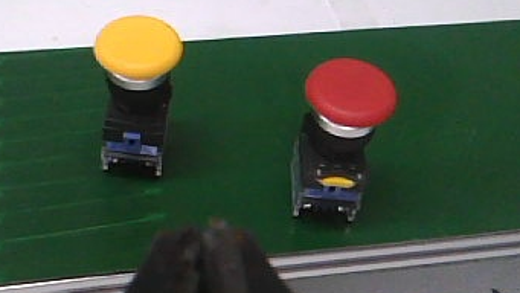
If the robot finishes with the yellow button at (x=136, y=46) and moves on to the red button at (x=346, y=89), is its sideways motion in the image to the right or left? Right
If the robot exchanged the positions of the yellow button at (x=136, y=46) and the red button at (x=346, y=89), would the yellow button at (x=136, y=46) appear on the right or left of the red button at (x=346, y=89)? Right
